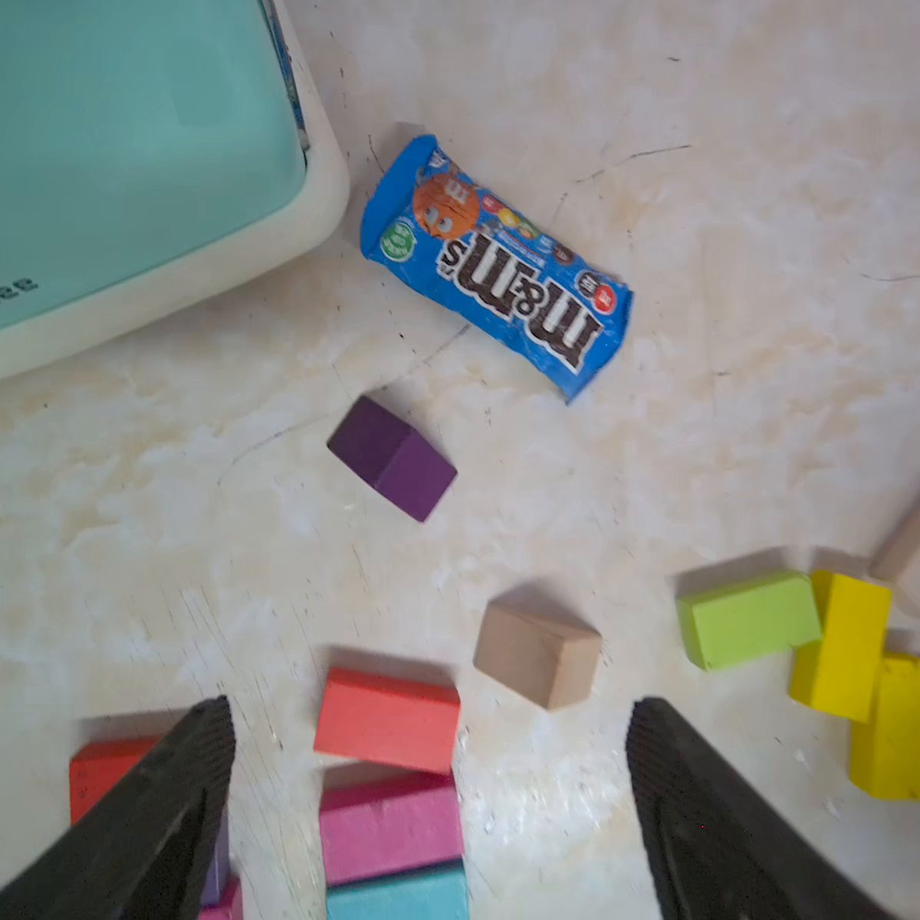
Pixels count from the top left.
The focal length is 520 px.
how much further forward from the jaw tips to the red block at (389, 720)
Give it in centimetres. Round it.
9cm.
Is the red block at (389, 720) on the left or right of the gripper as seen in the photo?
Left.
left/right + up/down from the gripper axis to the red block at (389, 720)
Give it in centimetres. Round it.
1cm to the left, 11cm down.
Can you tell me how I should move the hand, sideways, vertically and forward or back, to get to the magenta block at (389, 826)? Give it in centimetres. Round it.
1cm to the left, 15cm down, 7cm forward.
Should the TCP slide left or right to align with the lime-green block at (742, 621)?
Right.
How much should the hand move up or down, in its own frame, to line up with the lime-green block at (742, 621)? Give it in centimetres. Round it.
9cm down.
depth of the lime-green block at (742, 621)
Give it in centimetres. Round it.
24cm.
